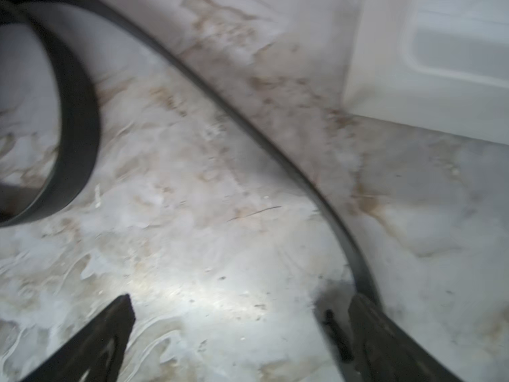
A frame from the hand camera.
What's the left/right, up/down, in/out move that gets the jaws onto the looped belt located at [77, 125]?
[A] left: 4.7 in / down: 1.9 in / forward: 3.9 in
[B] left: 4.7 in / up: 1.9 in / forward: 3.9 in
[C] right: 4.7 in / down: 1.9 in / forward: 3.9 in
[D] right: 4.7 in / up: 1.9 in / forward: 3.9 in

[B] left: 4.7 in / up: 1.9 in / forward: 3.9 in

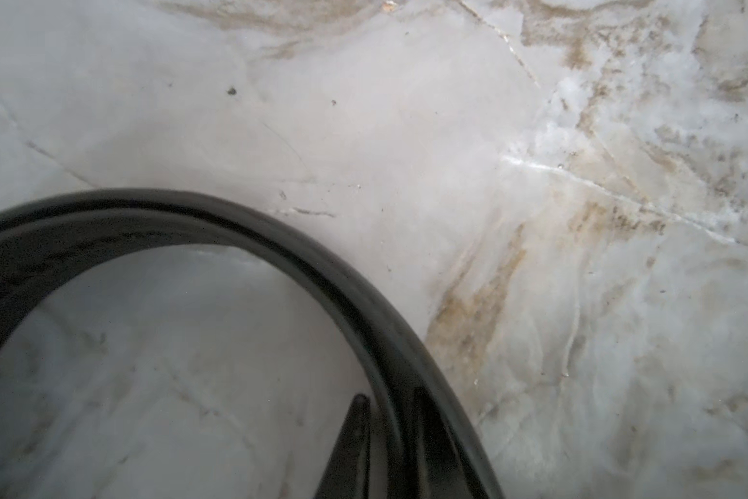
What's the left/right, up/down, in/out move that gets the jaws onto the black belt located at [202, 219]?
[A] left: 2.0 in / up: 1.9 in / forward: 0.8 in
[B] left: 2.0 in / down: 1.9 in / forward: 0.8 in
[C] right: 2.0 in / up: 1.9 in / forward: 0.8 in
[D] right: 2.0 in / down: 1.9 in / forward: 0.8 in

[A] left: 2.0 in / up: 1.9 in / forward: 0.8 in

